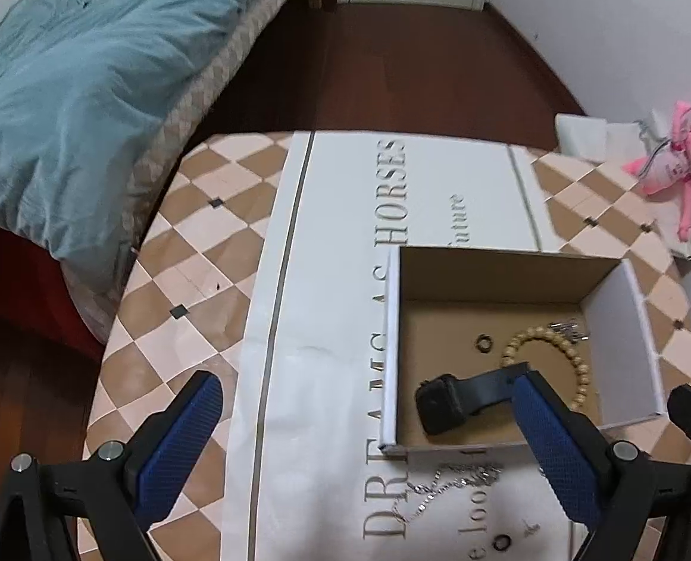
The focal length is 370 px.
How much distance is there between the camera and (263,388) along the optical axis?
251 millimetres

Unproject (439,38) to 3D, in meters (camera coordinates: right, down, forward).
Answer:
(0.454, -1.199, 1.484)

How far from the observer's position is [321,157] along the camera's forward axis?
14.50 inches

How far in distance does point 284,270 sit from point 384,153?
0.171m

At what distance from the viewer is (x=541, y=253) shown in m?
0.217

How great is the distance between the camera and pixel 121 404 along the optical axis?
0.242 m

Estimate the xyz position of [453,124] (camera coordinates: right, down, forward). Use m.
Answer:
(0.358, -0.521, 1.105)

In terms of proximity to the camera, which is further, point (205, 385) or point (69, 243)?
point (69, 243)

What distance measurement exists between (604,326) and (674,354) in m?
0.115

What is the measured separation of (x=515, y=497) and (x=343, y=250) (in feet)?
0.777

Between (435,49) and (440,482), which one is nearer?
(440,482)

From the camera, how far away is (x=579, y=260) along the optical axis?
217mm

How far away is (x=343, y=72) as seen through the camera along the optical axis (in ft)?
4.236

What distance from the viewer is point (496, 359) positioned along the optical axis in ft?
0.828

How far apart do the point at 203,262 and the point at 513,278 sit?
25.5cm

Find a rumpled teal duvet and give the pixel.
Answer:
[64,90]

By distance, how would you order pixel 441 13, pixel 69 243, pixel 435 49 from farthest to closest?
pixel 441 13 → pixel 435 49 → pixel 69 243

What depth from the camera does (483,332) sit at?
26.2cm
